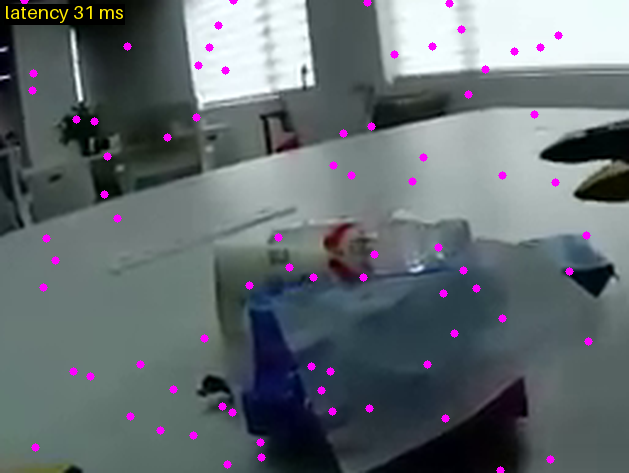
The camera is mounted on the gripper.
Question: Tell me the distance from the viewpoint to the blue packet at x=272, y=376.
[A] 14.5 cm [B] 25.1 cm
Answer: [B]

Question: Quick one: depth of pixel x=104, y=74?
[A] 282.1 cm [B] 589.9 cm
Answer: [B]

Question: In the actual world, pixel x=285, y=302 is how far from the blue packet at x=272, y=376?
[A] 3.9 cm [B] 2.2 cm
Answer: [A]

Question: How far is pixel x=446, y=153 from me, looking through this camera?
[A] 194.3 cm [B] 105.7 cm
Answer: [B]

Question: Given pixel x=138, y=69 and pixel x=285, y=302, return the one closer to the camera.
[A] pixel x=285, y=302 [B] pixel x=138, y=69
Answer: [A]

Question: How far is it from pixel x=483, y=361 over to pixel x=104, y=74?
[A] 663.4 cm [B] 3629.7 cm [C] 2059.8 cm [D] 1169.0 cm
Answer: [A]

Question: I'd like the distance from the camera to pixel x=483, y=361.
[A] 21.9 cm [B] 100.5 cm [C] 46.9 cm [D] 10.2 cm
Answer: [A]

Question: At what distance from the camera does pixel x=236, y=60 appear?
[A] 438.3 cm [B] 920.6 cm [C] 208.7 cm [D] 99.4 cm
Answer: [A]

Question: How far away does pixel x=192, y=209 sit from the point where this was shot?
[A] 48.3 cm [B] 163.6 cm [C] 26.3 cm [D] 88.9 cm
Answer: [D]

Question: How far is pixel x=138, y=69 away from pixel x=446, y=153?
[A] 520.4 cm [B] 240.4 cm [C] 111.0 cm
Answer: [A]

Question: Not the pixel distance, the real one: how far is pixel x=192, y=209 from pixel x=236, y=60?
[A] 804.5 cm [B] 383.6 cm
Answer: [B]

